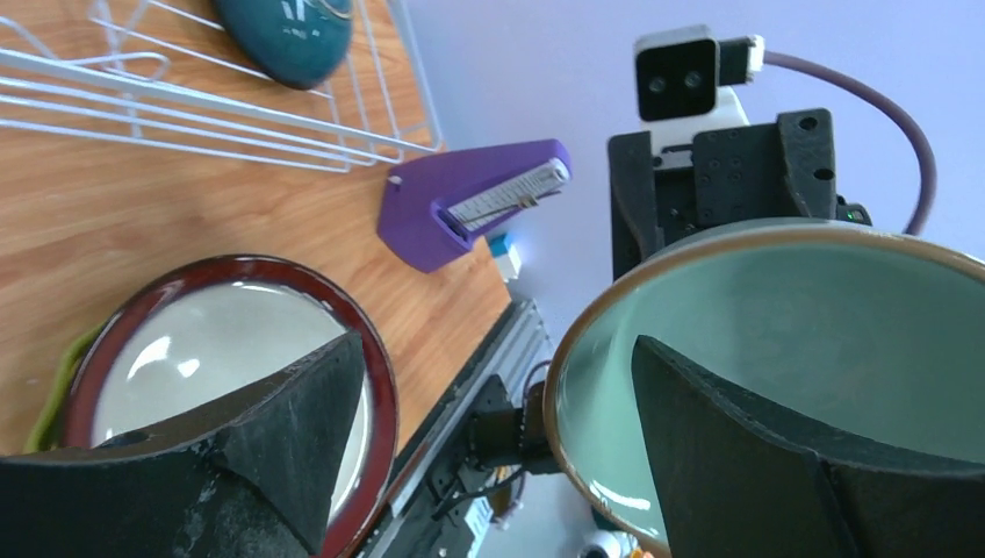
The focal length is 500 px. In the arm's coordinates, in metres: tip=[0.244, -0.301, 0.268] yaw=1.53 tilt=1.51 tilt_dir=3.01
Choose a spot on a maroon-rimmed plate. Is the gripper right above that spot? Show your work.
Maroon-rimmed plate: pixel (237, 313)
Spot straight below the gripper: (496, 342)
Error right in the picture ≈ 0.032 m (measured in the arm's xy plane; from this camera angle, the point appears left of the landing spot)
Error up in the picture ≈ 0.086 m
Picture right, in the arm's axes = (cos(yaw), sin(yaw)) = (cos(1.53), sin(1.53)) = (0.041, 0.999)
Picture up, in the arm's axes = (-sin(yaw), cos(yaw)) = (-0.999, 0.041)
Move = error right * picture right + error up * picture up = 0.032 * (0.041, 0.999) + 0.086 * (-0.999, 0.041) = (-0.085, 0.035) m
New position = tip + move = (0.244, -0.301) + (-0.085, 0.035) = (0.159, -0.266) m
Distance to move = sqrt((-0.085)^2 + 0.035^2) = 0.092 m
Lined up (within 0.02 m)? 0.092 >= 0.02, so no
